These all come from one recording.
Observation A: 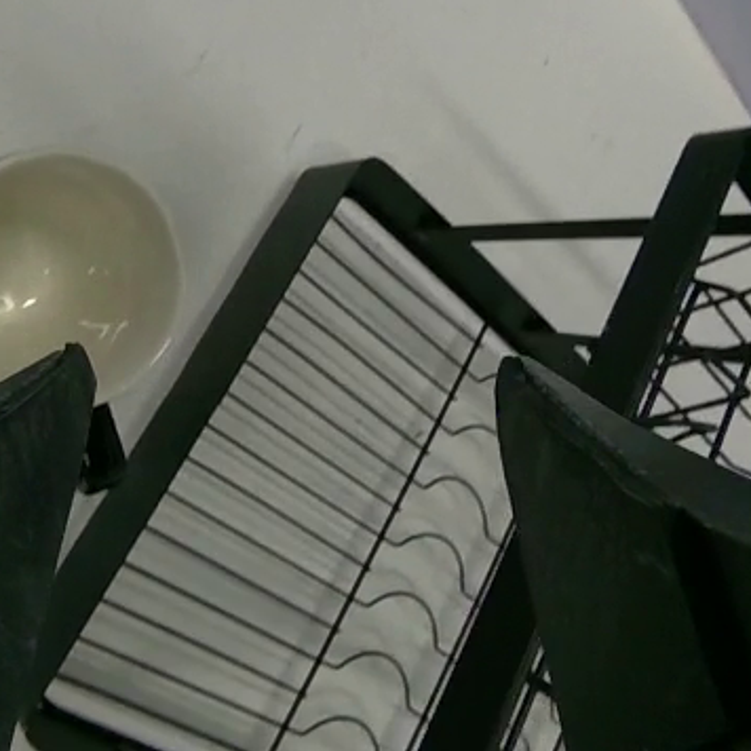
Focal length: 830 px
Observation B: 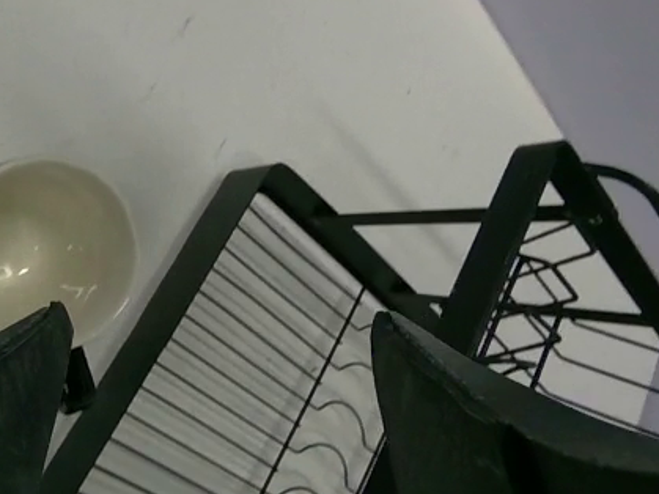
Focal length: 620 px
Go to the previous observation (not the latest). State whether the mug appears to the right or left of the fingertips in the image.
Left.

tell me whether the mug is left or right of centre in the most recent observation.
Left.

